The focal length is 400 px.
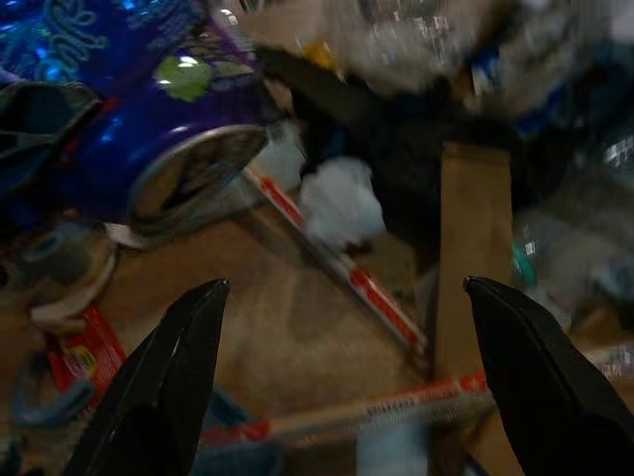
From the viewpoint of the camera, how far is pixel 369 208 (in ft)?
0.589

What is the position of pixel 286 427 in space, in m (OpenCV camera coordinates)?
(-0.012, 0.076, 0.154)

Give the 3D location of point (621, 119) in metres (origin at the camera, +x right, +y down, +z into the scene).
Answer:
(0.125, -0.047, 0.164)

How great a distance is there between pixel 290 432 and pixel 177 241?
0.477 ft

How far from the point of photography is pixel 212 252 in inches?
9.37

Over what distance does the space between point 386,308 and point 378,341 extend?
15 millimetres

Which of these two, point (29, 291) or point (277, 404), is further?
point (29, 291)

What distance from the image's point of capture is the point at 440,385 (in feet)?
0.480

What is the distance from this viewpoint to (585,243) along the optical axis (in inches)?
6.04

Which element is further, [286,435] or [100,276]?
[100,276]

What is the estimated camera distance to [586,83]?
169 mm

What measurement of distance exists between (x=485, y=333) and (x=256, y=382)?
0.388 feet

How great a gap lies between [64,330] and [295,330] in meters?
0.137

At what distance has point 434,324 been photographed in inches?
6.59

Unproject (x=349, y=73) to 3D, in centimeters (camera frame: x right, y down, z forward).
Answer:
(1.7, -8.9, 22.5)

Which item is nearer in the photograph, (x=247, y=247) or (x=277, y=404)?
(x=277, y=404)

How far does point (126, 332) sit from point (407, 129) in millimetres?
187

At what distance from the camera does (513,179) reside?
6.93 inches

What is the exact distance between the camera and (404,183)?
188mm

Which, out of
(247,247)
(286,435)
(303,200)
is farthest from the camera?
(247,247)

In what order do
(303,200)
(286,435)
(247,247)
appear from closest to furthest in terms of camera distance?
(286,435), (303,200), (247,247)

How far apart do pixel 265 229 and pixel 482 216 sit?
120 millimetres

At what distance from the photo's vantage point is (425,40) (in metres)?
0.211
